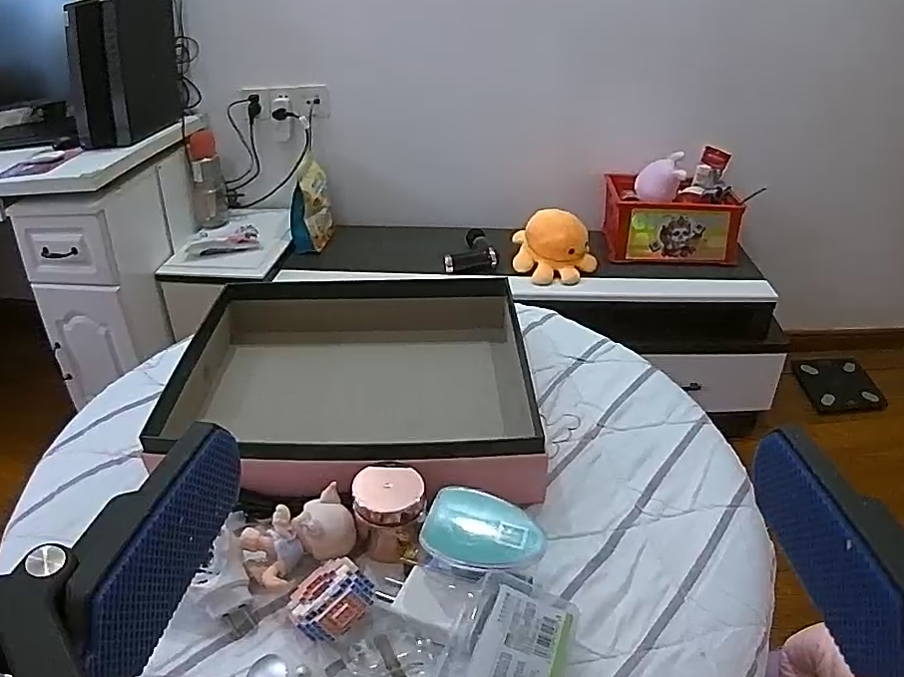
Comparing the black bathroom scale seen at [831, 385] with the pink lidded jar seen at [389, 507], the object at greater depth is the black bathroom scale.
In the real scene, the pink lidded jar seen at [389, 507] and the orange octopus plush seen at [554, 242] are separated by 1.060 metres, point to point.
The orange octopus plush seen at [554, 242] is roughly 0.154 metres across.
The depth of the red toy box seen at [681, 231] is 1.436 metres.
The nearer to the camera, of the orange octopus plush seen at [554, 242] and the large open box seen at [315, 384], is the large open box.
